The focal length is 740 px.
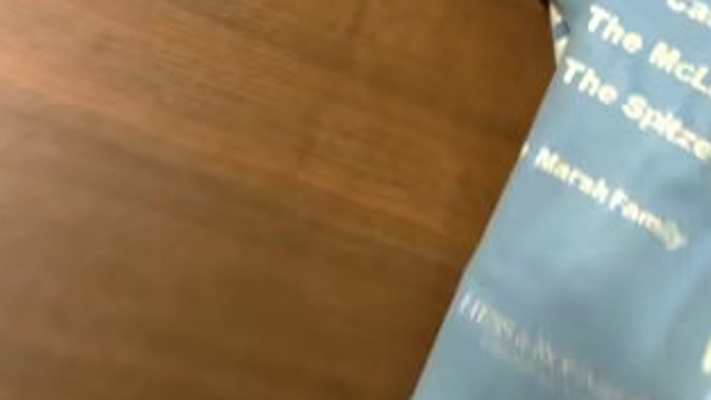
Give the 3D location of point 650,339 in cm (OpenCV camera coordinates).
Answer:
(10.0, 4.7, 23.8)

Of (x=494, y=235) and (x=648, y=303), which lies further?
(x=494, y=235)

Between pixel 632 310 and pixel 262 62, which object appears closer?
pixel 632 310

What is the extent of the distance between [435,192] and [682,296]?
0.095m

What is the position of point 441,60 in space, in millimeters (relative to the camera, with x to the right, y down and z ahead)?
(33, -52, 276)

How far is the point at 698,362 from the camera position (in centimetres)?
22.4

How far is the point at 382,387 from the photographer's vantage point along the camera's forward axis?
10.41 inches

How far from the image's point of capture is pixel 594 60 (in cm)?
24.7

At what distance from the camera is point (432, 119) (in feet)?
0.900

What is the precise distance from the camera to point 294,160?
0.867ft

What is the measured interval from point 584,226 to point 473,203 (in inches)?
1.71

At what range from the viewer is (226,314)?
0.842 feet

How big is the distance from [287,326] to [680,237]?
13.9cm

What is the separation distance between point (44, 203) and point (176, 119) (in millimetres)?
49

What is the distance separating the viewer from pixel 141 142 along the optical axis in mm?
256

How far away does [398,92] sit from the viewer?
0.273 metres
